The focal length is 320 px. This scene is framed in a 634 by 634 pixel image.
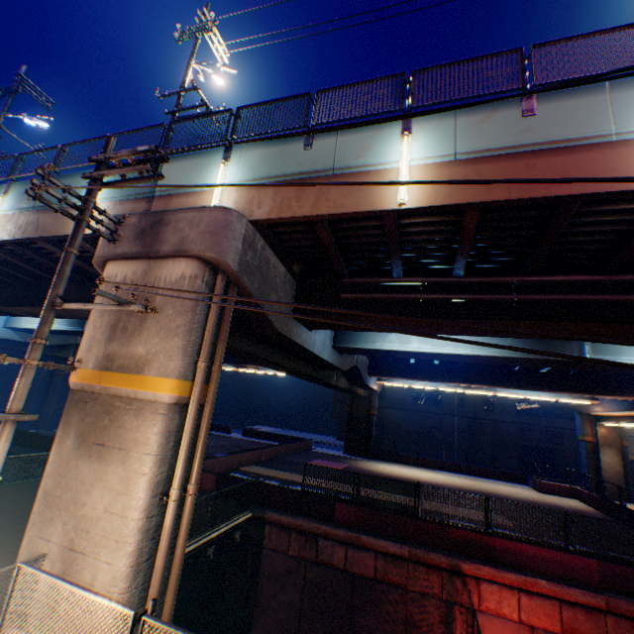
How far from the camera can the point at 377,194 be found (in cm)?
733

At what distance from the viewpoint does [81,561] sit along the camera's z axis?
20.2 feet

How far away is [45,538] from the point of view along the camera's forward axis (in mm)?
6543

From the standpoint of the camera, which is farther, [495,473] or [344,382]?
[495,473]

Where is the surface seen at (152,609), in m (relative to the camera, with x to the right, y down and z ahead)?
(-2.07, 3.68, 3.98)

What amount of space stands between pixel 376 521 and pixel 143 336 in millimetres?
11604

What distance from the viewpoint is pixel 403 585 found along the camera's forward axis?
38.8 ft

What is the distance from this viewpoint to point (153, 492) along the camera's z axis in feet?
20.7

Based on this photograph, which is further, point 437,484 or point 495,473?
point 495,473

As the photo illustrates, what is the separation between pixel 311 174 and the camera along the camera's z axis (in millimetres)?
8078

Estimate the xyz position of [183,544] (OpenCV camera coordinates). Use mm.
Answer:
(-2798, 4774, 6656)

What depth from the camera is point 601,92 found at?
6.39 meters

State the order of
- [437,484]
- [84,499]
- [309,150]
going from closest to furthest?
[84,499]
[309,150]
[437,484]

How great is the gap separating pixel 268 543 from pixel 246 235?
43.0 ft

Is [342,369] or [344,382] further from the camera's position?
[344,382]

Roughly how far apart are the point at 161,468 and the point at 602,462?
36.3m

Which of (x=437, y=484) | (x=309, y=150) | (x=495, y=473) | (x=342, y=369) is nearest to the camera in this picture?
(x=309, y=150)

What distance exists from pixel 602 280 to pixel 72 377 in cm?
1345

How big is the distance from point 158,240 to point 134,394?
373 centimetres

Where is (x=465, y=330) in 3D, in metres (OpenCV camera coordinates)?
(4.85, 0.44, 10.38)

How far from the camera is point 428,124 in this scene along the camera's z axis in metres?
7.42

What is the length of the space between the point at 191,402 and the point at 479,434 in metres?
45.1

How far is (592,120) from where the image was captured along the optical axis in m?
6.29
